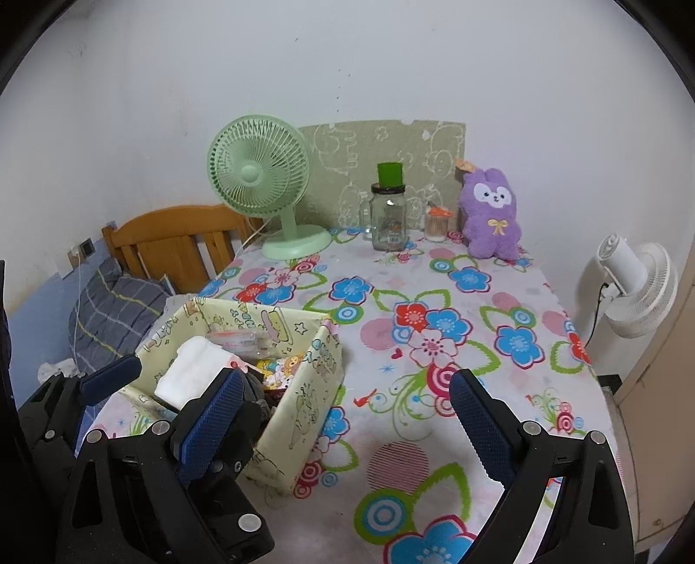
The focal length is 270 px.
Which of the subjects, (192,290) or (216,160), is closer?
(216,160)

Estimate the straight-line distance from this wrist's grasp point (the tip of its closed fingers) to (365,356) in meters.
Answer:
0.21

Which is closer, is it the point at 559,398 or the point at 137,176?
the point at 559,398

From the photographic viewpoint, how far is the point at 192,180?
28.07 inches

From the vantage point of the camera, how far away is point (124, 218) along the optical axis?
2.839 feet

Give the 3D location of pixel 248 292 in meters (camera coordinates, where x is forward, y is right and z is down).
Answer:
(0.493, -0.187, -0.010)

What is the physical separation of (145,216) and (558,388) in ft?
4.14

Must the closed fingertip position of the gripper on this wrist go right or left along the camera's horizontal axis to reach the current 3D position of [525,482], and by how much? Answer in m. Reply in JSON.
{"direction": "right", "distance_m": 0.044}

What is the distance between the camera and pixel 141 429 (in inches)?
9.61

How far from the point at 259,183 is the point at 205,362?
34.2 cm

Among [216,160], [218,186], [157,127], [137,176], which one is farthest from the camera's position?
[137,176]

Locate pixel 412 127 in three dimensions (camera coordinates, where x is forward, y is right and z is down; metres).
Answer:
(0.523, 0.158, -0.398)

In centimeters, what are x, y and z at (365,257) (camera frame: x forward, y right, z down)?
(55.5, 4.2, -8.2)

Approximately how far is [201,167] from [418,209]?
66.5cm

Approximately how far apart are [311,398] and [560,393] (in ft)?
0.98

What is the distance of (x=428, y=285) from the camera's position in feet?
1.48

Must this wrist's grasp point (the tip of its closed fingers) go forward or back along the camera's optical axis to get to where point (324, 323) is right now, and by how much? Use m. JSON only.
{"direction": "forward", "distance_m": 0.119}

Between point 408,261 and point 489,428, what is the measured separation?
0.48 metres

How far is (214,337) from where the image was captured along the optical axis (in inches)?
11.58

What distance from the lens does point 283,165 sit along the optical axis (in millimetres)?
433

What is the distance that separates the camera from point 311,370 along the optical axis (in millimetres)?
213

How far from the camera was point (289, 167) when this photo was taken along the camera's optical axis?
43.8cm

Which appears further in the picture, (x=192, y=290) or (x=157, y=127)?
(x=192, y=290)

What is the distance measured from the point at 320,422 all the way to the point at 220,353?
0.13m

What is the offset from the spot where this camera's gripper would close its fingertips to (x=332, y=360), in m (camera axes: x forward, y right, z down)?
(0.132, -0.013, 0.026)

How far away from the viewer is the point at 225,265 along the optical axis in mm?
844

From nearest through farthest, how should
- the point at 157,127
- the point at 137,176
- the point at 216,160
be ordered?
the point at 216,160 → the point at 157,127 → the point at 137,176
